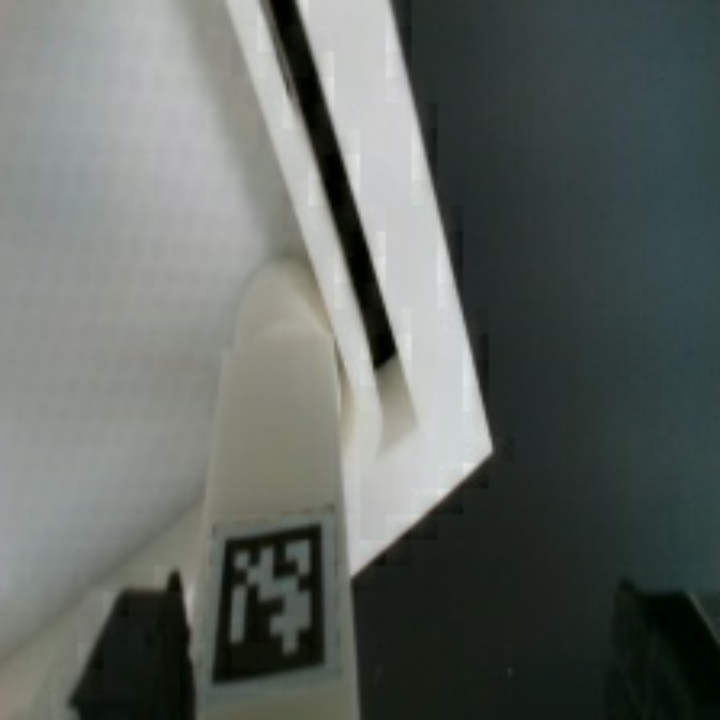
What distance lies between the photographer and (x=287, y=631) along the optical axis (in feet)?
0.33

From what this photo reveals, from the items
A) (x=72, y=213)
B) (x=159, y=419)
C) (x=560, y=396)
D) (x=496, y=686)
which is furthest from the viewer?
(x=496, y=686)

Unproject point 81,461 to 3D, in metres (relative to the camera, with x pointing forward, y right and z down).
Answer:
(0.177, -0.098, 0.021)

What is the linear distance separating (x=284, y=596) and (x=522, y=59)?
12.5 centimetres

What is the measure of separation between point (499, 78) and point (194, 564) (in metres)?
0.14

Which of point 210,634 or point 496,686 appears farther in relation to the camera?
point 496,686

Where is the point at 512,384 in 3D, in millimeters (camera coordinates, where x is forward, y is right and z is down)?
(202, 59, 7)

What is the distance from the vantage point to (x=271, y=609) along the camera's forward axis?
0.10m

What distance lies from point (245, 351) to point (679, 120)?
16.0cm

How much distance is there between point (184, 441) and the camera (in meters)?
0.18

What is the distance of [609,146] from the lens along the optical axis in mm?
182

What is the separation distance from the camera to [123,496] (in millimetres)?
183

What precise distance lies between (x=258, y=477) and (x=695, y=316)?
0.608 ft

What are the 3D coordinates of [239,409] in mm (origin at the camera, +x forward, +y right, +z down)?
(137, -34, 8)

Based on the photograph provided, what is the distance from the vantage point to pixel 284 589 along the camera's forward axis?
0.347ft

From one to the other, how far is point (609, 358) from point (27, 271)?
0.21 metres

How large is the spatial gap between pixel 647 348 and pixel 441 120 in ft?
0.35

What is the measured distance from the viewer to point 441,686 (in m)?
0.24

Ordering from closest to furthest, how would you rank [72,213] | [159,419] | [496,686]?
[72,213] → [159,419] → [496,686]

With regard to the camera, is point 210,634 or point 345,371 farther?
point 345,371

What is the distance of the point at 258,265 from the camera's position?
0.551 feet

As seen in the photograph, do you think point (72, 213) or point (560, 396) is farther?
point (560, 396)

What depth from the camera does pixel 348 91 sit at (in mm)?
133
